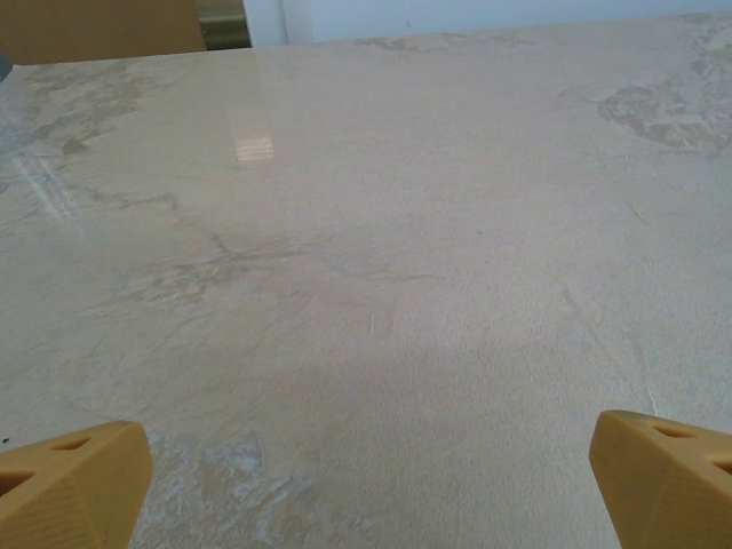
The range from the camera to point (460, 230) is 24 cm.
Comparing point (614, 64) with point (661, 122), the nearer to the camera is point (661, 122).
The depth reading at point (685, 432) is 8 cm.
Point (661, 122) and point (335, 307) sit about 26 cm from each other.
